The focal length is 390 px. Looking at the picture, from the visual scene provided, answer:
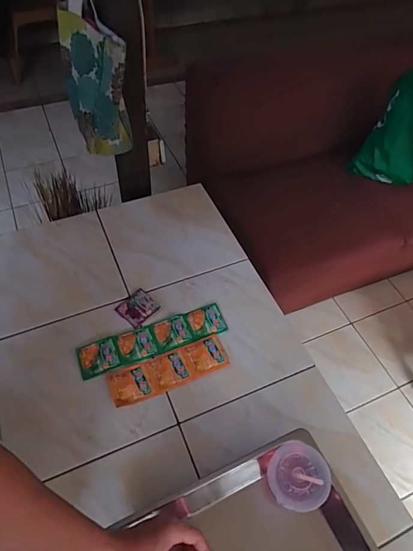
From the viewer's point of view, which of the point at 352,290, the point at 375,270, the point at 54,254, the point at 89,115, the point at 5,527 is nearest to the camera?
the point at 5,527

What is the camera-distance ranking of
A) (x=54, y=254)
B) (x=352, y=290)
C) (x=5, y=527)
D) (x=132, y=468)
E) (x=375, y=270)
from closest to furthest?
(x=5, y=527) → (x=132, y=468) → (x=54, y=254) → (x=375, y=270) → (x=352, y=290)

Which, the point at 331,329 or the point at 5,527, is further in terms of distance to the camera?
the point at 331,329

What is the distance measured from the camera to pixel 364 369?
1.507 meters

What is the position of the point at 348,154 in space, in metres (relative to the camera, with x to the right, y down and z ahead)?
(0.624, -0.532, 1.729)

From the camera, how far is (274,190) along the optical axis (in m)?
1.811

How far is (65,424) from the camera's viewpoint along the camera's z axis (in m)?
0.705

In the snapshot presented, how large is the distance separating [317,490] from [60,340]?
1.792 ft

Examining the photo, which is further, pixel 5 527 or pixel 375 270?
pixel 375 270

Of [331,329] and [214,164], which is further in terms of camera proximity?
[214,164]

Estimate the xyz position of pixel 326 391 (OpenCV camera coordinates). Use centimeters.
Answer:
(23.1, 22.3, 75.7)

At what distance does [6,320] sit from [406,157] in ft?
4.829

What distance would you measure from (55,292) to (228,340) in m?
0.418

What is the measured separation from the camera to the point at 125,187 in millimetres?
1158

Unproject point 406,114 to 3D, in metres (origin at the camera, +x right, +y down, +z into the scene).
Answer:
(0.723, -0.582, 1.419)

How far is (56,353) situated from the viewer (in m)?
0.785

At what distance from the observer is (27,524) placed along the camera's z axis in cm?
40.8

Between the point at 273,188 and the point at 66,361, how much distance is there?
4.302 ft

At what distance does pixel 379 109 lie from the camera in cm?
167.2

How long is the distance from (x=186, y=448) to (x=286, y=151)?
1.372 metres

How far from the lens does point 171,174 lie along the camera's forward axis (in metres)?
1.864

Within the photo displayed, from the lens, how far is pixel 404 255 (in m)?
1.502

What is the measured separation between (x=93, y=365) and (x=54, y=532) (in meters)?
0.364
